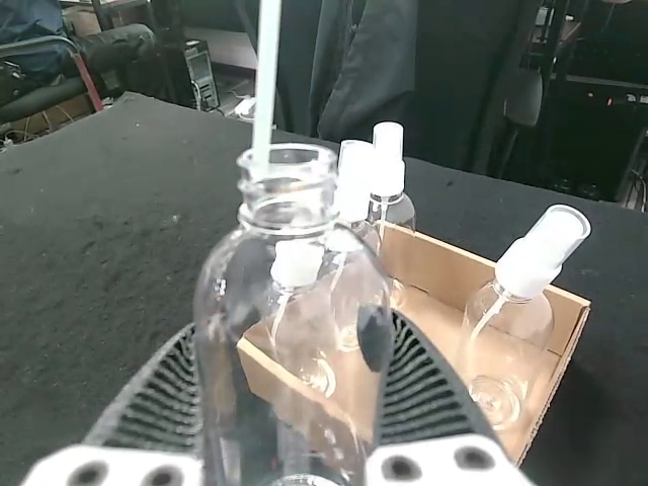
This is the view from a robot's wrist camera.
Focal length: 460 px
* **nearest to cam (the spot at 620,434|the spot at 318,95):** spot at 620,434
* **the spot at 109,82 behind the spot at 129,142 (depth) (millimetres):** 1287
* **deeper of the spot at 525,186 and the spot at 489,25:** spot at 489,25
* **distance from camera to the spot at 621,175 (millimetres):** 1555
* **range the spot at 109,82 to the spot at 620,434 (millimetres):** 2001
